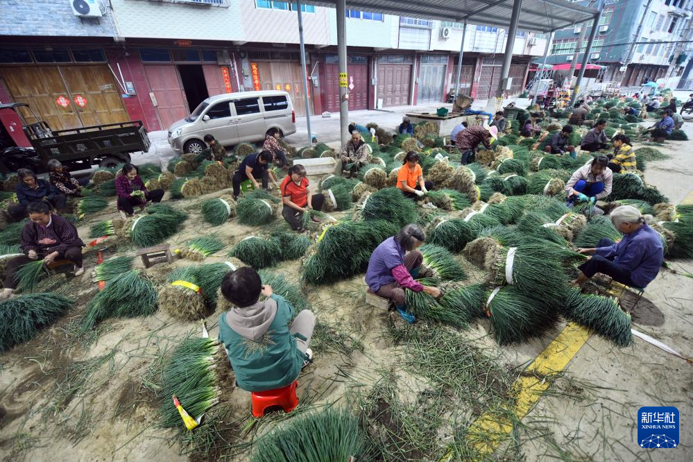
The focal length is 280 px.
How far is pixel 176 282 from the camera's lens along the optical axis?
2.78m

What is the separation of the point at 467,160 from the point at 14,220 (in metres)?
9.65

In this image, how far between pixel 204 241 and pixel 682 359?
5.20m

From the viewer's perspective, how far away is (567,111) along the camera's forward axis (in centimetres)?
1580

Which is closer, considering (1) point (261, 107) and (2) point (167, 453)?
(2) point (167, 453)

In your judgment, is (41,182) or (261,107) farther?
(261,107)

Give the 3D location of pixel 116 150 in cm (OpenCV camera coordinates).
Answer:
(-629, -221, 769)

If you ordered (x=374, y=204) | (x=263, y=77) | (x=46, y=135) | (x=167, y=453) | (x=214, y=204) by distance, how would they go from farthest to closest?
(x=263, y=77)
(x=46, y=135)
(x=214, y=204)
(x=374, y=204)
(x=167, y=453)

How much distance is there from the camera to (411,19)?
16844 mm

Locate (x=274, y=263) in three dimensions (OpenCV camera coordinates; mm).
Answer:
(-974, 436, 3793)

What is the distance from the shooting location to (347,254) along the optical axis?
332 centimetres

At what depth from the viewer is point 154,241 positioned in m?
4.38

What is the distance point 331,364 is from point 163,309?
1977mm

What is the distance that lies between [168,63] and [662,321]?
16.4 m

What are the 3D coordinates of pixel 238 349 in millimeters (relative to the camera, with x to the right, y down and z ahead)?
(-694, 763, 1801)

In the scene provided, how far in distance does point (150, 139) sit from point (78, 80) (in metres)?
3.07

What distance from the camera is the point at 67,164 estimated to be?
741cm

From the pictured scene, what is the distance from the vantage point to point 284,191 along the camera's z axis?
14.7 feet

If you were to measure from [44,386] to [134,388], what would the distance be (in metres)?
0.83

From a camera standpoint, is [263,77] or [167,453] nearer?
[167,453]

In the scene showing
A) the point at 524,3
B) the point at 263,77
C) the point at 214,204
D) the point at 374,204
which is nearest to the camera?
the point at 374,204

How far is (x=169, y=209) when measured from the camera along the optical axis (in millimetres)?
4824

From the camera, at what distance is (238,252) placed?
3.55m
